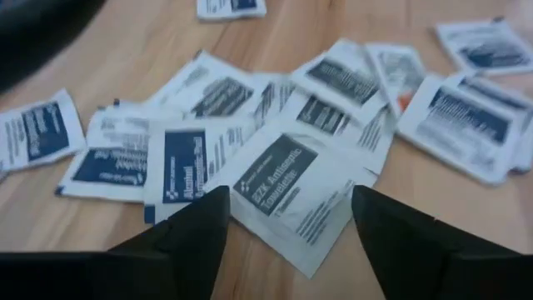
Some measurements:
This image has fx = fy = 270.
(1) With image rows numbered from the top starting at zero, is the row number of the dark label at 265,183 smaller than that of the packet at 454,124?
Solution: no
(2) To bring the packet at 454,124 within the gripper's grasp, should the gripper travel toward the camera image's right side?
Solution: yes
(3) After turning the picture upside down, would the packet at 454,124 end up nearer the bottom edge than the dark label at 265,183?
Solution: yes
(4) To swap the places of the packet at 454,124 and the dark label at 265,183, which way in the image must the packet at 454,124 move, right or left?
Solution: left
